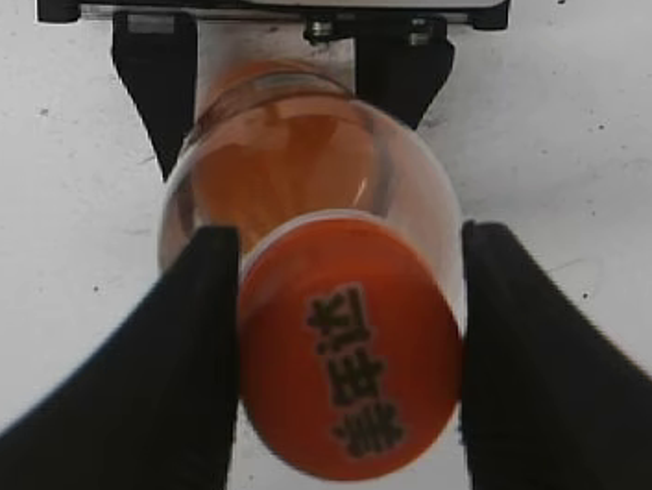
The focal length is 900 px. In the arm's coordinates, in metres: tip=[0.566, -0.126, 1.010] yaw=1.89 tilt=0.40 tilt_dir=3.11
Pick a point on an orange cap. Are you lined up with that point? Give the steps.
Orange cap: at (350, 343)
Spot straight below the gripper: (354, 305)
Error right in the image ~ -0.004 m
Error up in the image ~ 0.000 m
Image right, in the arm's axes = (cos(yaw), sin(yaw)) = (cos(1.89), sin(1.89)) = (-0.314, 0.949)
Image up, in the arm's axes = (-sin(yaw), cos(yaw)) = (-0.949, -0.314)
Move = error right * image right + error up * image up = -0.004 * (-0.314, 0.949) + 0.000 * (-0.949, -0.314) = (0.001, -0.004) m
Goal = tip + move = (0.566, -0.126) + (0.001, -0.004) = (0.567, -0.130) m
Distance to move = sqrt(0.001**2 + (-0.004)**2) = 0.004 m
Lined up (within 0.02 m)? 0.004 < 0.02, so yes
